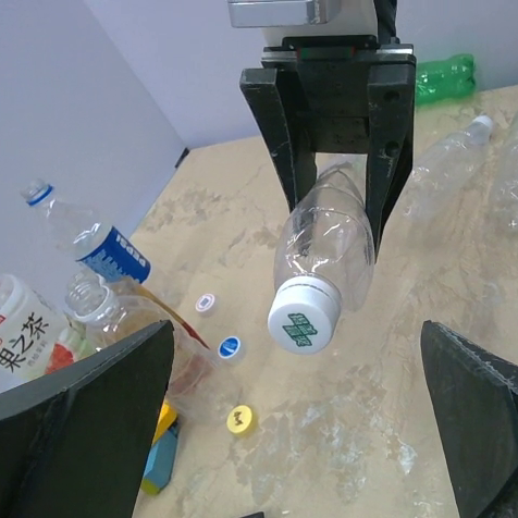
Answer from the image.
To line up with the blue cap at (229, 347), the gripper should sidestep left.
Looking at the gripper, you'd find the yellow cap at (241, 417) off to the left in this shot.
